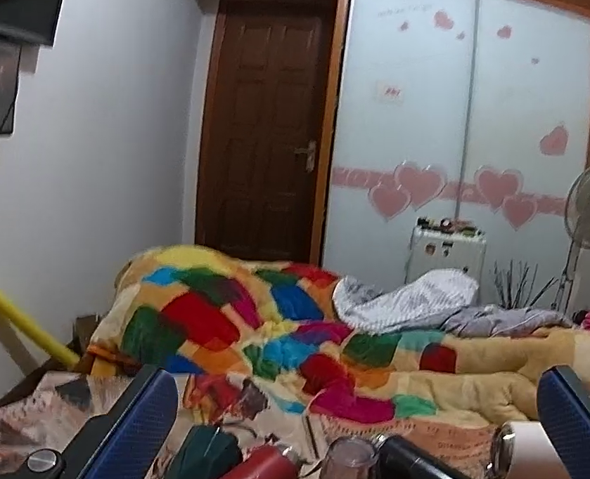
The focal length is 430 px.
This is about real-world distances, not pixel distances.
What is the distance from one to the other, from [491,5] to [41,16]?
220.8 centimetres

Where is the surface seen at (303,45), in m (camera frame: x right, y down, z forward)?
(0.026, -1.338, 2.777)

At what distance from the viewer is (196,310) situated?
91.6 centimetres

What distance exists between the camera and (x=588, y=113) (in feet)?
6.60

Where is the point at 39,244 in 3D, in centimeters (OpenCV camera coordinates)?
(-100.6, 1.3, 148.0)

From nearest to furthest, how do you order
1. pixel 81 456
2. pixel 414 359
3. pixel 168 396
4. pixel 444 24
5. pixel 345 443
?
pixel 81 456 → pixel 168 396 → pixel 345 443 → pixel 414 359 → pixel 444 24

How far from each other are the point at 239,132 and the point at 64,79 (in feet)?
5.17

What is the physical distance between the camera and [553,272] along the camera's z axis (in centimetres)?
217.0

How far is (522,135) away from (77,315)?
96.62 inches

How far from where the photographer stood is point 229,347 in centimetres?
86.5

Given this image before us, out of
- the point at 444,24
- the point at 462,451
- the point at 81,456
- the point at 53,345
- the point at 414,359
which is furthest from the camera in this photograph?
the point at 444,24

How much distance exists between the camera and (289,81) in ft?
9.31

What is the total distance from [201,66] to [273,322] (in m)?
2.39

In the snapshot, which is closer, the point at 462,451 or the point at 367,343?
the point at 462,451

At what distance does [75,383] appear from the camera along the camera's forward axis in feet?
2.53

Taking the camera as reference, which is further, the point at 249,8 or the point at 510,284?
the point at 249,8

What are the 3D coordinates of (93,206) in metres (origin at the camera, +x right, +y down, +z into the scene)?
(-0.951, -0.153, 1.868)

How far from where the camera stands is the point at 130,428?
0.09m

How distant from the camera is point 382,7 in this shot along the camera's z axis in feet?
6.91

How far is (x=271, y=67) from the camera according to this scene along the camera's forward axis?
2.84 m

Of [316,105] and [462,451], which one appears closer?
[462,451]

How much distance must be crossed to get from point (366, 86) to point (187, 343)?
1.82m

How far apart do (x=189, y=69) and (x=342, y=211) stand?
151.5cm
